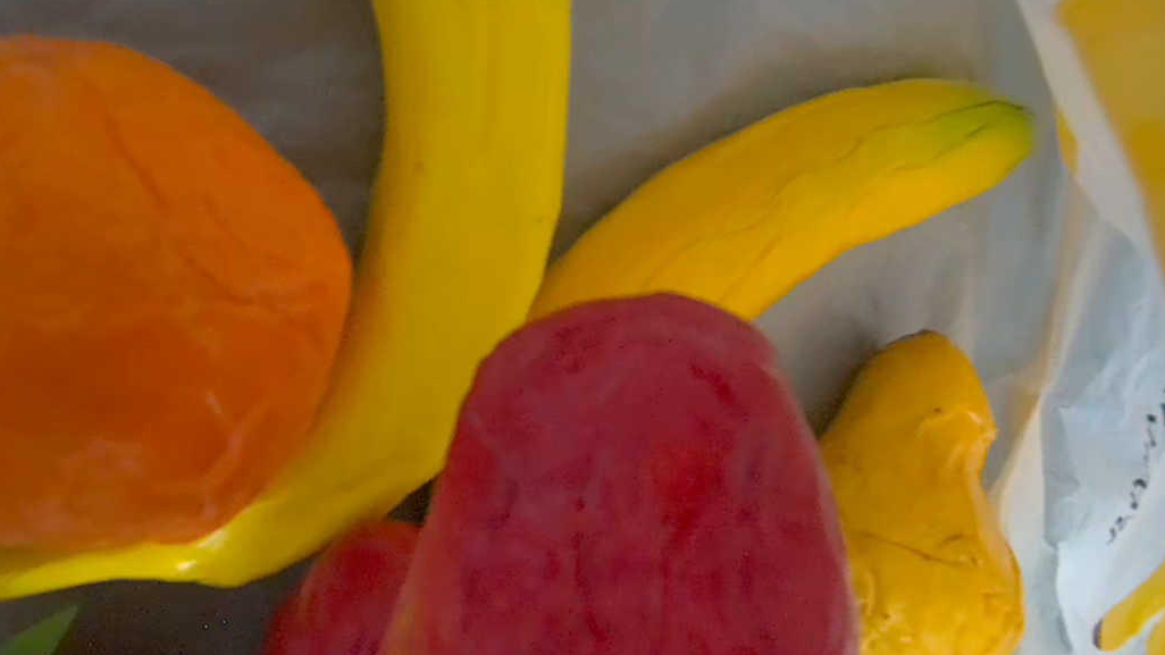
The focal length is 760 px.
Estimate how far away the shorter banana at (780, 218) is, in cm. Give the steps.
Physical size ~ 2.9 cm
Edges: (734, 133), (811, 275)
Size in the image = sqrt((811 - 734)**2 + (275 - 133)**2) = 162 px
Distance from the camera = focal length * physical size / size in the image = 760 * 2.9 / 162 = 13.6 cm
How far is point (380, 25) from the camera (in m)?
0.10
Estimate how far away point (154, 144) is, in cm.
8.3
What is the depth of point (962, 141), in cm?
15.5
